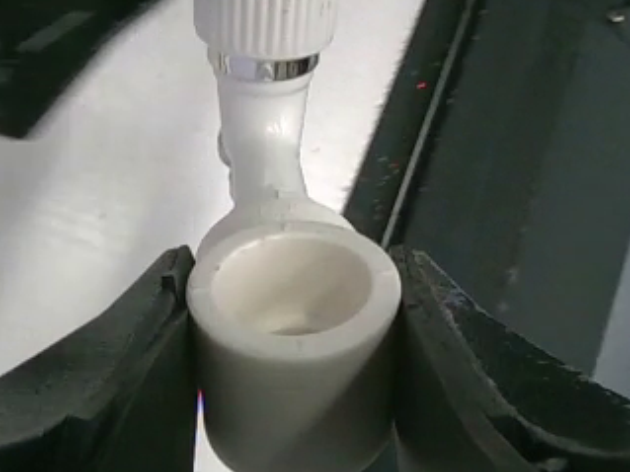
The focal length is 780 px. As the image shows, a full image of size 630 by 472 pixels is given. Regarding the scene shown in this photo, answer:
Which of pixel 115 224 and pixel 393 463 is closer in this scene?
pixel 115 224

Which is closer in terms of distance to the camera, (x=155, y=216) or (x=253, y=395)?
(x=253, y=395)

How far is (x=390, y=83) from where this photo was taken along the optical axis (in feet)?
1.260

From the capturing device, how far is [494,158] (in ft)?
1.307

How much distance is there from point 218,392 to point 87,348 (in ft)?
0.097

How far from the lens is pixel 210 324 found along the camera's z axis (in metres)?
0.116

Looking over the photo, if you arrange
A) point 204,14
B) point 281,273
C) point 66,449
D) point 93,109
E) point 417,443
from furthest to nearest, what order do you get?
point 93,109 → point 204,14 → point 281,273 → point 417,443 → point 66,449

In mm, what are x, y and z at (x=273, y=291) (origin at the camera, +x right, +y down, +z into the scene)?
(-7, 9, 134)

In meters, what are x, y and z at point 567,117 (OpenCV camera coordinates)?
(0.136, -0.064, 0.415)

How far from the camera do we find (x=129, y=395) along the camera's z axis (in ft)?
0.267

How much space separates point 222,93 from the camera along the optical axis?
0.657ft

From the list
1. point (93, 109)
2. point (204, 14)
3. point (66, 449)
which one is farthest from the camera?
point (93, 109)

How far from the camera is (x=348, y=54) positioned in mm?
376

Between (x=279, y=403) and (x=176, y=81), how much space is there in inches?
9.99

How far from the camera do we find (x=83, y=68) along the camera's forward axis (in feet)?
0.466

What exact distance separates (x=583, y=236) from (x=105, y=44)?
0.331 m

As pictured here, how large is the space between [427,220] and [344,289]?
0.850 feet

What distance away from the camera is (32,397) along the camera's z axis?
0.261 ft

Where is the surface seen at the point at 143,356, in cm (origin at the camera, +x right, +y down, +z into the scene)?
(-2.1, 1.4, 9.4)

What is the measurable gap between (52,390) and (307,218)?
6.4cm

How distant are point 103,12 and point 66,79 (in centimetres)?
1.5

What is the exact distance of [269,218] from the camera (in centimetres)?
13.8

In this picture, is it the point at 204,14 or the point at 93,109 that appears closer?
the point at 204,14
